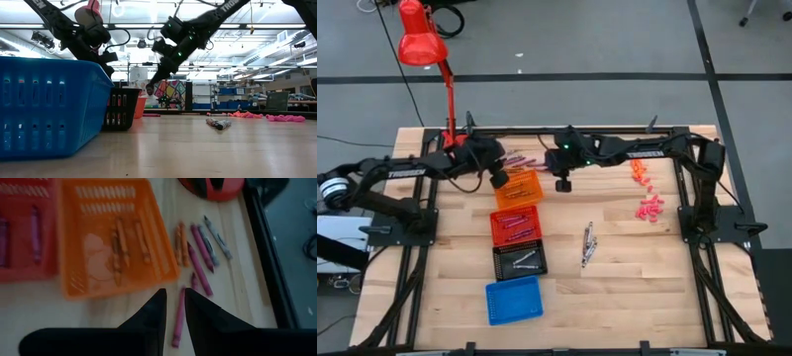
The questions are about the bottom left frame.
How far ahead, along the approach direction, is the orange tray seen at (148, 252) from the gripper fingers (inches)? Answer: 4.9 in
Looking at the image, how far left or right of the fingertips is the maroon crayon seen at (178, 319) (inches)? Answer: Right 0.5 in
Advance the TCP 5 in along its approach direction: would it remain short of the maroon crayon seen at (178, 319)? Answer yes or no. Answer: No
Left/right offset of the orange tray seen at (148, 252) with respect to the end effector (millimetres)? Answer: Left 28 mm
